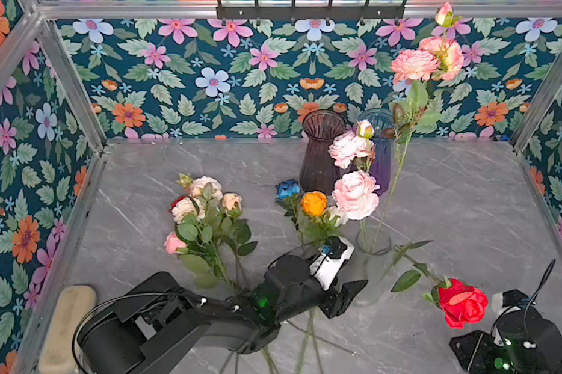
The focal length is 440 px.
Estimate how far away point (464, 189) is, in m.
1.11
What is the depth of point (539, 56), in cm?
106.3
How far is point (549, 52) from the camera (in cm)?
105.1
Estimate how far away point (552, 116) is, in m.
1.13
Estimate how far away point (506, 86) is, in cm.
112.8
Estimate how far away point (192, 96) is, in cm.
114.9
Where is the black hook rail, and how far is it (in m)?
(257, 12), 0.936 m
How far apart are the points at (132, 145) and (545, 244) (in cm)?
108.3
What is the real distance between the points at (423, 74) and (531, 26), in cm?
50.6
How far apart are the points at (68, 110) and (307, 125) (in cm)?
62.5
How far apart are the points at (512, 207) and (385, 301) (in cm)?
42.6
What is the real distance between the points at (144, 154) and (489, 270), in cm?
91.5
